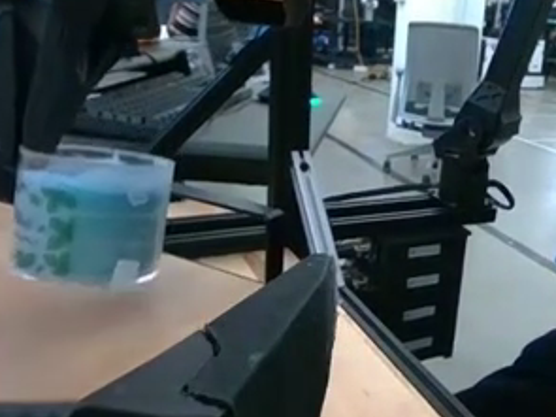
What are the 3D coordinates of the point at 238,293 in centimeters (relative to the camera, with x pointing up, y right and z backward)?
(-3.4, -1.4, -25.4)

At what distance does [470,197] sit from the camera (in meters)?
0.736

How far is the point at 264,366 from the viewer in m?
0.071

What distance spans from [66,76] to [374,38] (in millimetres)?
4563

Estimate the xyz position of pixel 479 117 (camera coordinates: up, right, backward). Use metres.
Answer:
(0.109, 0.243, -0.701)

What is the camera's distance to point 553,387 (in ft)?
2.265

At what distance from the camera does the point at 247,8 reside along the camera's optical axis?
267 mm

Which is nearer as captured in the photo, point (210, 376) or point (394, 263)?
point (210, 376)

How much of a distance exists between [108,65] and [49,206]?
7.4 centimetres

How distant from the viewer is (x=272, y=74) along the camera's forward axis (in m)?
0.617

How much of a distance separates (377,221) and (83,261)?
51.0cm

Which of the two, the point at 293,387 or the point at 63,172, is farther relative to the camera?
the point at 63,172

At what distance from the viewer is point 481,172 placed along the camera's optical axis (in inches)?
28.77

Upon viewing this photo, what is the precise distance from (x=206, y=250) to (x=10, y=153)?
43.3cm

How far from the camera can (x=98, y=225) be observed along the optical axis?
214 mm

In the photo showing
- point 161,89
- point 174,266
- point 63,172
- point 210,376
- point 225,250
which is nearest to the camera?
point 210,376

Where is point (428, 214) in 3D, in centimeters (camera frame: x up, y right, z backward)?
(-0.7, 18.3, -72.1)

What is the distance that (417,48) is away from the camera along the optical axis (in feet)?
10.755

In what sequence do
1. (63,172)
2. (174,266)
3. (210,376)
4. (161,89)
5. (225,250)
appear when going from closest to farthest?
(210,376) < (63,172) < (174,266) < (225,250) < (161,89)

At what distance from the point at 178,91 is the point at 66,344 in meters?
0.838

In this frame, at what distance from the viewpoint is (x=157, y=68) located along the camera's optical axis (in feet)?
3.666

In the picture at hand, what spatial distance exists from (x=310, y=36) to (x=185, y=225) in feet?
0.789
